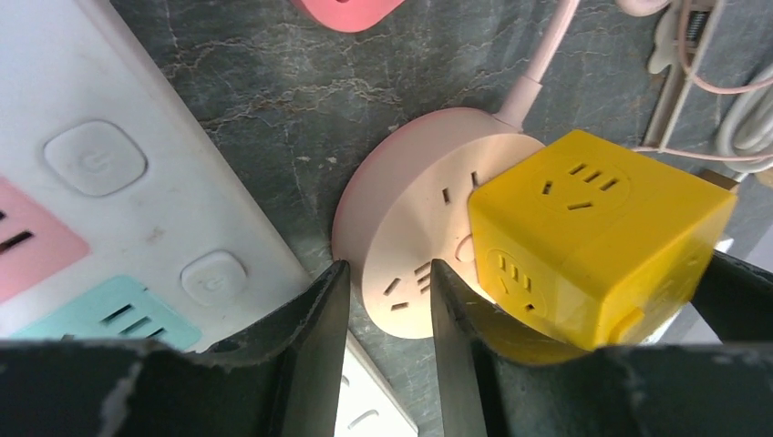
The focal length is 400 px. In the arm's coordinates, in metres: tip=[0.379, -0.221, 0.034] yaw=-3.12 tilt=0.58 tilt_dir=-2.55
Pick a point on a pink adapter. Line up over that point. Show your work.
Pink adapter: pixel (401, 223)
Where the gripper would land: (387, 269)
Error right in the picture ~ 0.003 m
Error up in the picture ~ 0.022 m
Picture right, in the arm's axes = (cos(yaw), sin(yaw)) = (cos(-3.12), sin(-3.12)) = (-1.000, -0.022)
Picture up, in the arm's axes = (-sin(yaw), cos(yaw)) = (0.022, -1.000)
Move = error right * picture right + error up * picture up = 0.003 * (-1.000, -0.022) + 0.022 * (0.022, -1.000) = (-0.003, -0.022) m
Goal = tip + move = (0.379, -0.221) + (-0.003, -0.022) = (0.376, -0.243) m
Distance to move = sqrt((-0.003)**2 + (-0.022)**2) = 0.022 m
Lined up before moving (within 0.02 m)? 0.022 >= 0.02, so no
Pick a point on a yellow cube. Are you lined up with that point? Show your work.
Yellow cube: pixel (597, 223)
Where the gripper would land: (387, 269)
Error right in the picture ~ 0.050 m
Error up in the picture ~ 0.031 m
Picture right, in the arm's axes = (cos(yaw), sin(yaw)) = (cos(-3.12), sin(-3.12)) = (-1.000, -0.022)
Picture up, in the arm's axes = (-sin(yaw), cos(yaw)) = (0.022, -1.000)
Move = error right * picture right + error up * picture up = 0.050 * (-1.000, -0.022) + 0.031 * (0.022, -1.000) = (-0.049, -0.032) m
Goal = tip + move = (0.379, -0.221) + (-0.049, -0.032) = (0.330, -0.253) m
Distance to move = sqrt((-0.049)**2 + (-0.032)**2) = 0.059 m
Lined up (within 0.02 m)? 0.059 >= 0.02, so no
